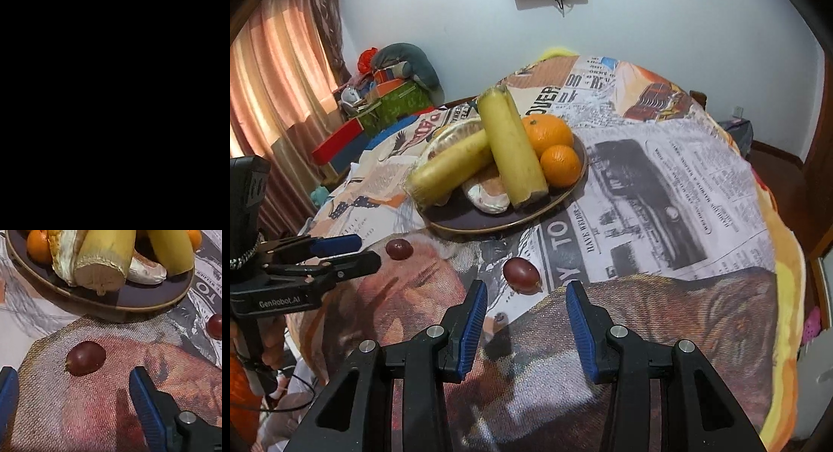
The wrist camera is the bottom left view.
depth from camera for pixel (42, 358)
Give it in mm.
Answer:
145 mm
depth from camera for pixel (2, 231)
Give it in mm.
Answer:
187 mm
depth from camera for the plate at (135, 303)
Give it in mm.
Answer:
178 mm
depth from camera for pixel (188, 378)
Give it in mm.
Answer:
165 mm
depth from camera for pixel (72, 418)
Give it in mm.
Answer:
131 mm
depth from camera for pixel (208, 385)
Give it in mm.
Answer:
169 mm
